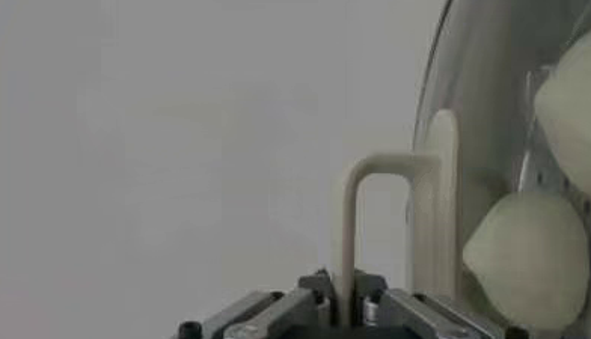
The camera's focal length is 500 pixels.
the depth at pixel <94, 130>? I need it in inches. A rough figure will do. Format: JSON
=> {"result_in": 21}
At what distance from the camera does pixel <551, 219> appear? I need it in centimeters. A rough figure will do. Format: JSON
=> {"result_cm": 26}
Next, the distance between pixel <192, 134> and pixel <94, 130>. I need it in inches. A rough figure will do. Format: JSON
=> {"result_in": 4}
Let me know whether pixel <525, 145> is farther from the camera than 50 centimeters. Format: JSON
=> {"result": false}
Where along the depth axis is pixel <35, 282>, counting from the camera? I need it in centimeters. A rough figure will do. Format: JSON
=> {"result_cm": 52}
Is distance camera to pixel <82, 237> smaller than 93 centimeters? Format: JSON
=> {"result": true}
